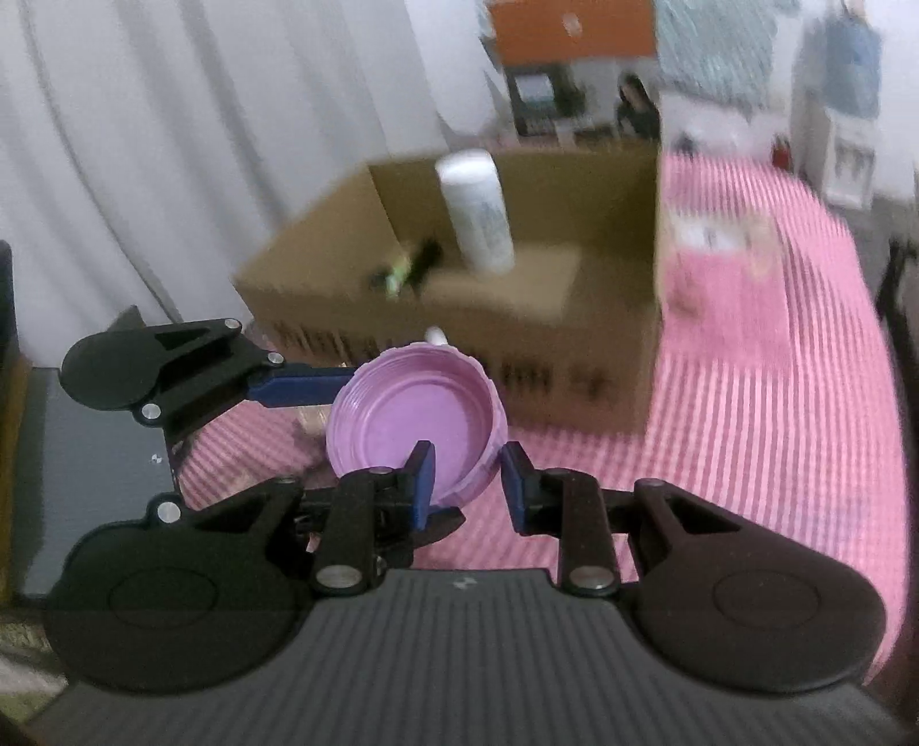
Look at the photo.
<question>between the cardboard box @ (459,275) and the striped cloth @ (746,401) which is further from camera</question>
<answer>The cardboard box.</answer>
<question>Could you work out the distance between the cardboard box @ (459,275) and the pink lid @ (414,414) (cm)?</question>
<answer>30.4 centimeters.</answer>
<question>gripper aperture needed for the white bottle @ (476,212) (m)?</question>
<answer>0.052 meters.</answer>
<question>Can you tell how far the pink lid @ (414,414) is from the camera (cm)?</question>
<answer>16.1 centimeters.</answer>
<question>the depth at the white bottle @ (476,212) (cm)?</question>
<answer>37.1 centimeters.</answer>
